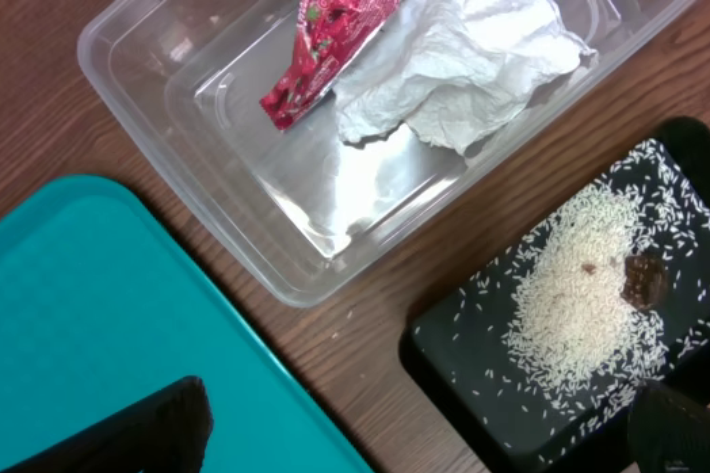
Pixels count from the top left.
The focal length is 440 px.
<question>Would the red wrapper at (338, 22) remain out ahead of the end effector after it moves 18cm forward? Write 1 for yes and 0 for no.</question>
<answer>1</answer>
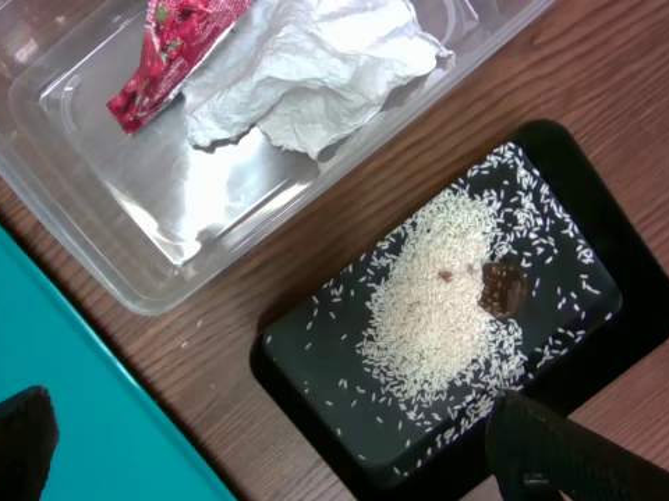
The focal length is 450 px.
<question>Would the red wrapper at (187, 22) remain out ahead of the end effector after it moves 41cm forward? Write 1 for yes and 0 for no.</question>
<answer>0</answer>
